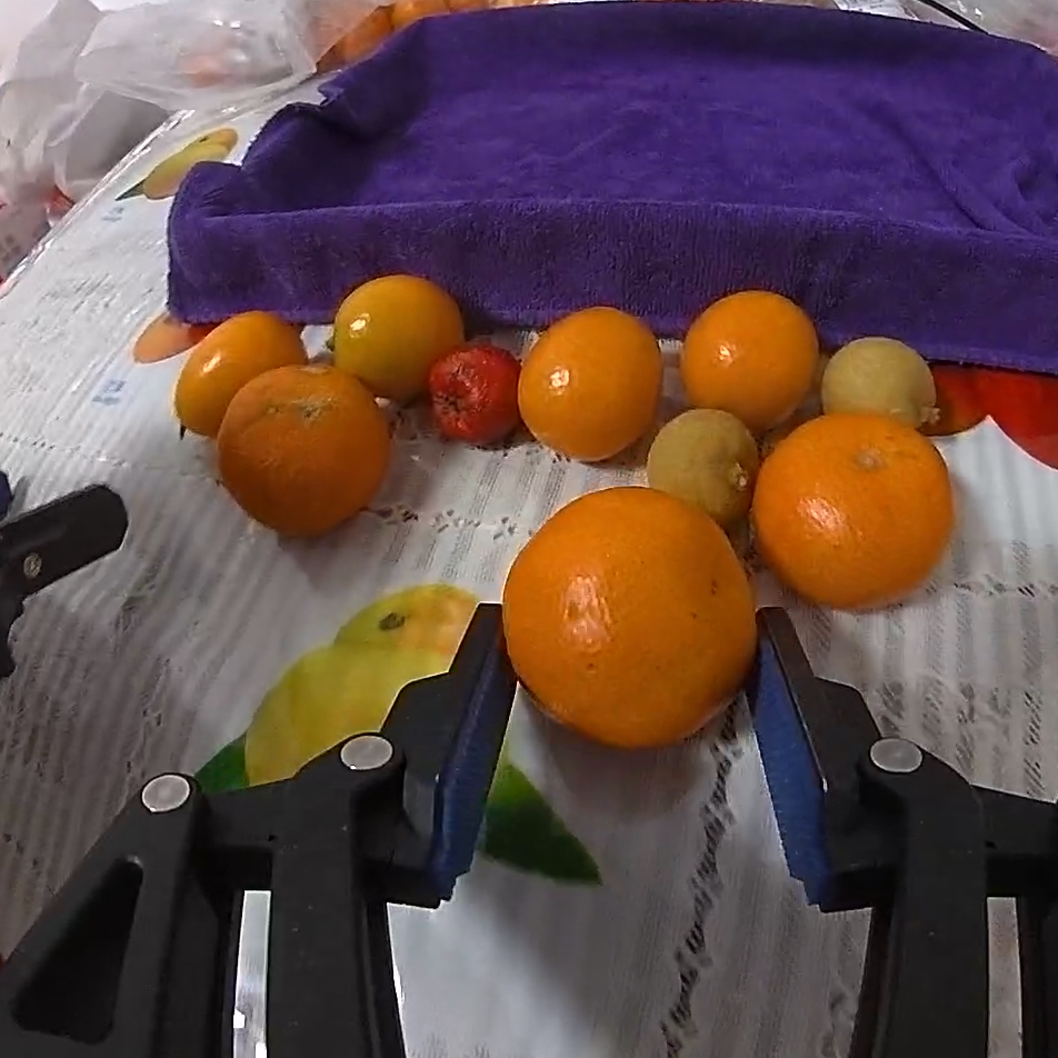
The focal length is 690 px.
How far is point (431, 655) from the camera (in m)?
0.132
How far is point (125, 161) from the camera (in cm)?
33.9
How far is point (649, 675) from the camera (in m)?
0.099
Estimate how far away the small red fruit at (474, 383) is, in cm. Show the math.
Real size ≈ 2.5 cm
Opposite edges: (474, 342), (474, 445)
Size in the image = 445 − 342 = 103 px
Depth = focal length × real size / size in the image = 690 × 2.5 / 103 = 16.7 cm
